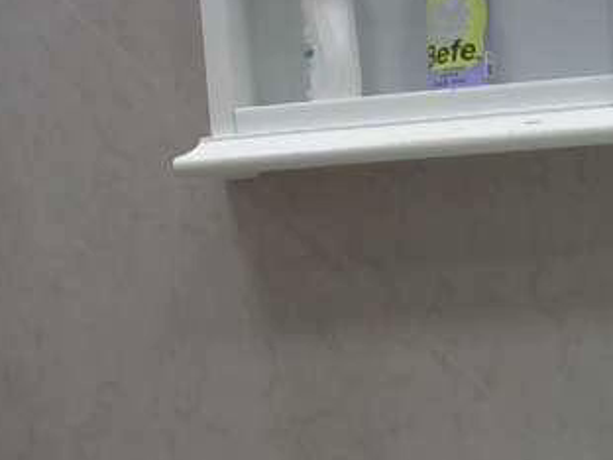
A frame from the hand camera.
Q1. Distance of point column 360, row 431 from the lens? [centimetres]
A1. 62.1 cm

Q2. what is distance of point column 333, row 333 to the camera
[centimetres]
A2. 62.2 cm

Q3. point column 421, row 244 further from lens than point column 295, row 132
Return a boolean.
A3. True

Q4. Is point column 452, row 124 more remote from the camera than point column 401, row 254? Return a boolean.
A4. False

Q5. how far point column 452, row 124 from point column 360, row 431
[centimetres]
A5. 26.9 cm

